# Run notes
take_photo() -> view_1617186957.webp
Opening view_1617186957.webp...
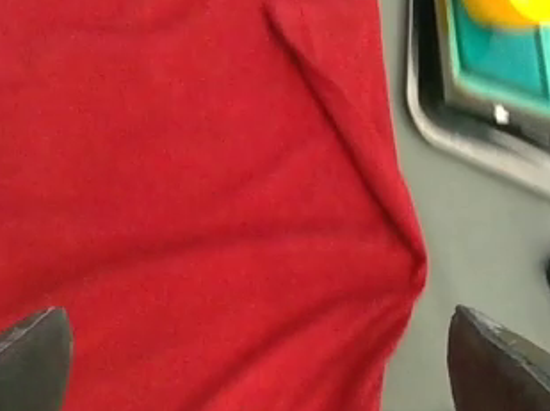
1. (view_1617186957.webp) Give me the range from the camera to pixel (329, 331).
47.3 cm
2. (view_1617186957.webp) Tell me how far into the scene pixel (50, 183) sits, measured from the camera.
40.3 cm
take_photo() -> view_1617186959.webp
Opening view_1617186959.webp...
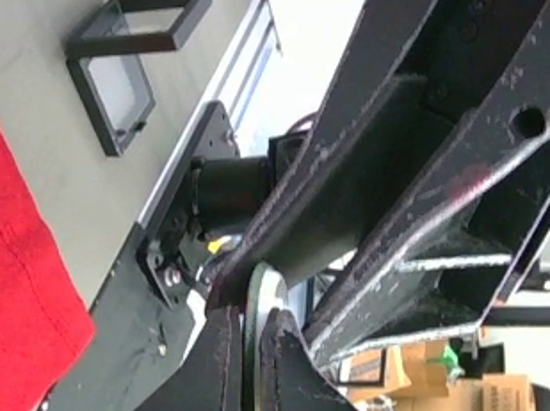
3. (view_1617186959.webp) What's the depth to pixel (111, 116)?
44.2 cm
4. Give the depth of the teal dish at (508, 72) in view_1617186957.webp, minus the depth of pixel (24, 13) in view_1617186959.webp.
29.0 cm
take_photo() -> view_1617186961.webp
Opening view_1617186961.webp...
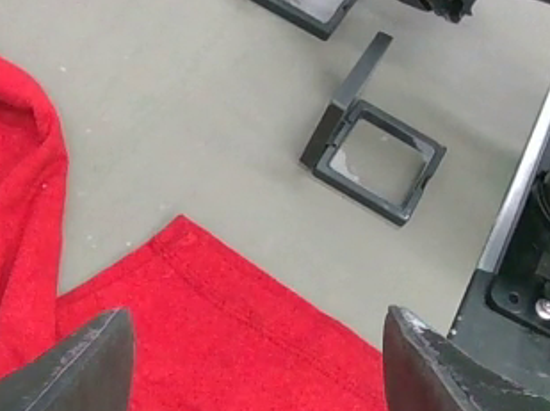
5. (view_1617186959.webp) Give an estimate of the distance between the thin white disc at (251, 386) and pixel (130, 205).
38.9 cm
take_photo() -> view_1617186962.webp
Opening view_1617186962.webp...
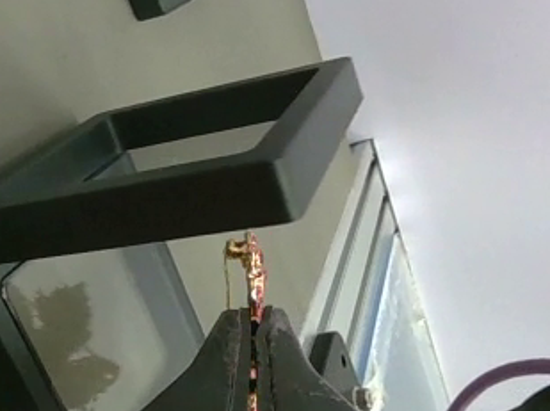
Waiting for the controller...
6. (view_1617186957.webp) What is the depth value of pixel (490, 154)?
62.6 cm
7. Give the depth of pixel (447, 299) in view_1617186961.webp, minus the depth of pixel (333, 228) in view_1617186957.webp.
-6.8 cm
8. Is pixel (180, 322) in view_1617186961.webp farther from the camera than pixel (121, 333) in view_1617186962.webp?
yes
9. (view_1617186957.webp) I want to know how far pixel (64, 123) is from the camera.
41.9 cm
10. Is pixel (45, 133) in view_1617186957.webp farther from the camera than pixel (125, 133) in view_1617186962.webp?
yes
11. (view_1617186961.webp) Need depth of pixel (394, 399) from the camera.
13.3 cm
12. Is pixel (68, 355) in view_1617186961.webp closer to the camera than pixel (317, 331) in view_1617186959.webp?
yes
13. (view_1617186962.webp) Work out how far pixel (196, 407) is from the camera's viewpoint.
8.9 cm
